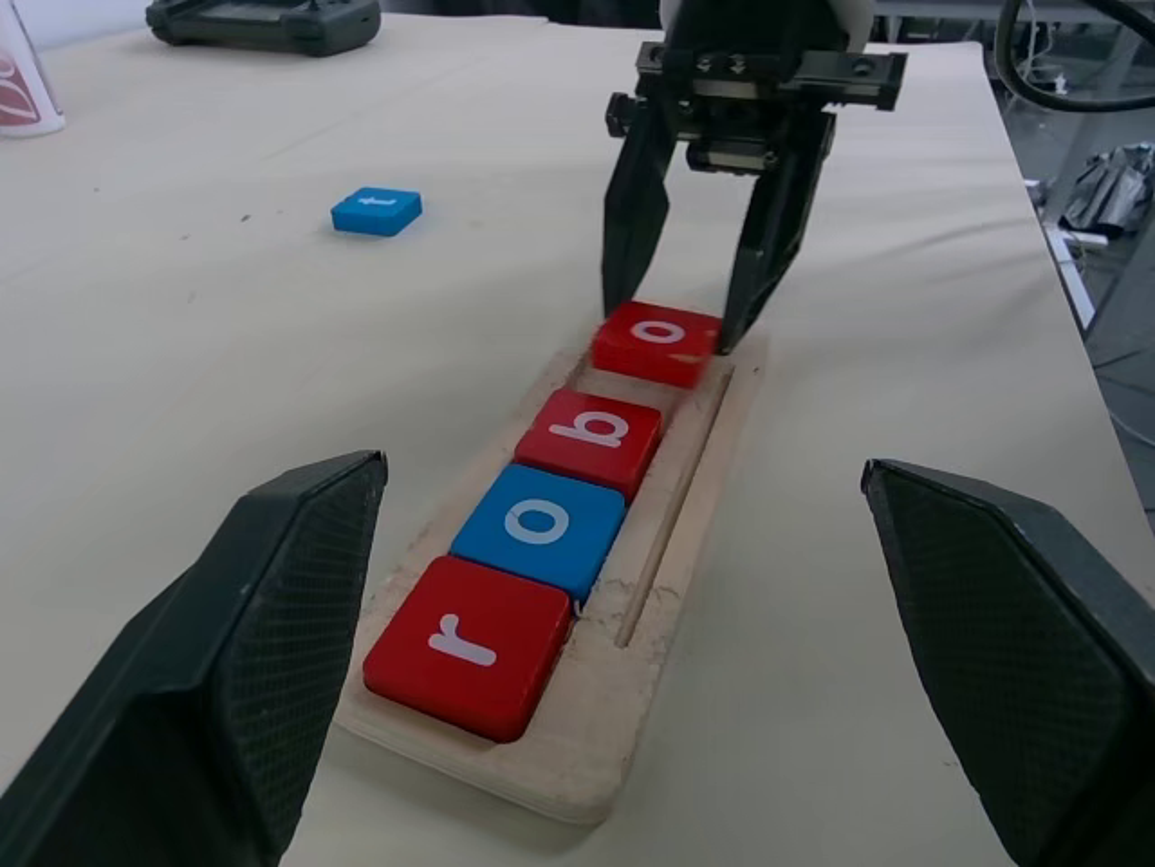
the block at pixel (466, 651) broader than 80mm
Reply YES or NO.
NO

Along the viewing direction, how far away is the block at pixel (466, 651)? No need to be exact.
Somewhere near 0.13m.

